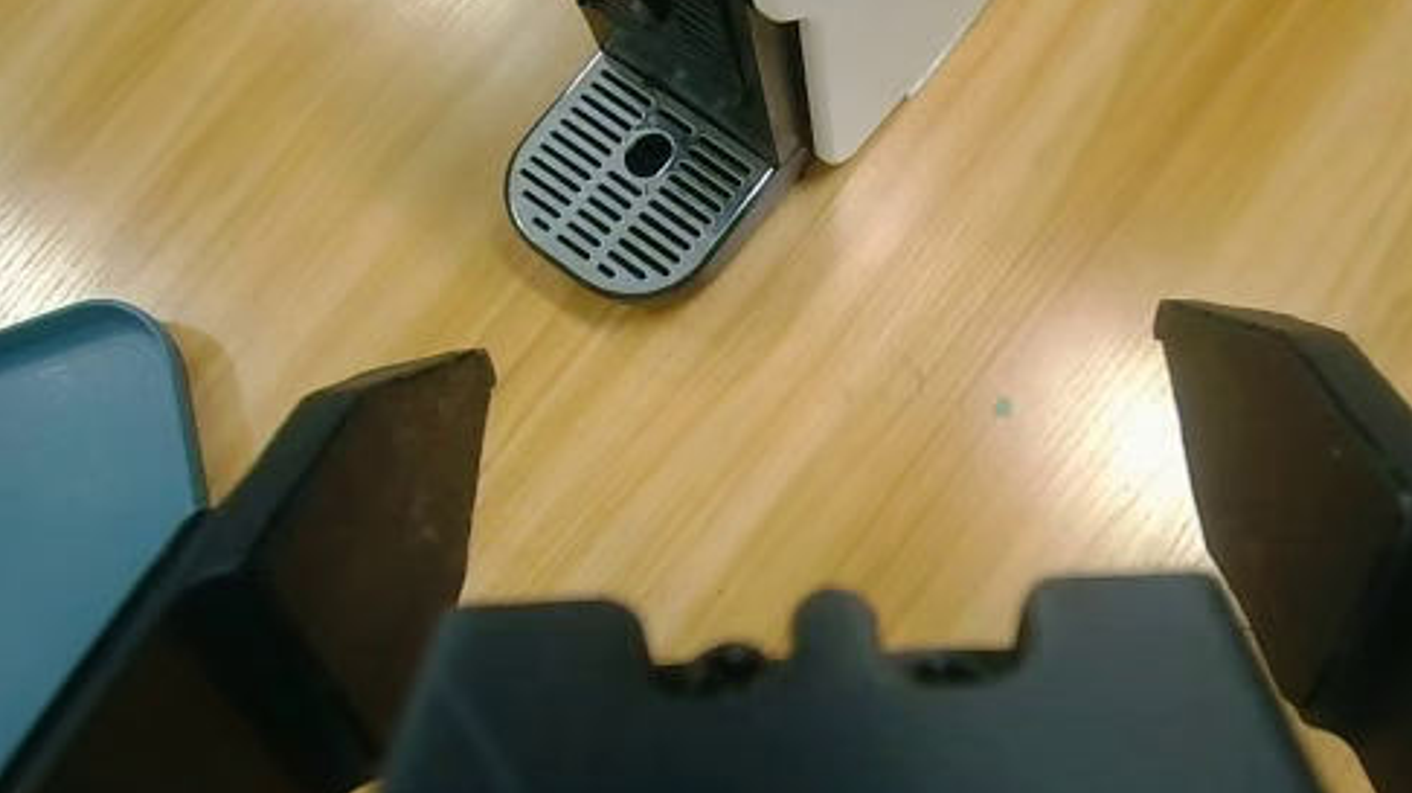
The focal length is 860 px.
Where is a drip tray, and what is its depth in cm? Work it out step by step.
Pixel: (631, 190)
Edges: (537, 125), (721, 253)
Apparent size = √((721 - 537)² + (253 - 125)²) = 224 px
Physical size ≈ 8.5 cm
Depth = focal length × physical size / apparent size = 860 × 8.5 / 224 = 32.6 cm
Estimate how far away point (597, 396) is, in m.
0.322
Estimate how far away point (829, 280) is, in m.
0.328
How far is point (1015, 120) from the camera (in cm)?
33.8
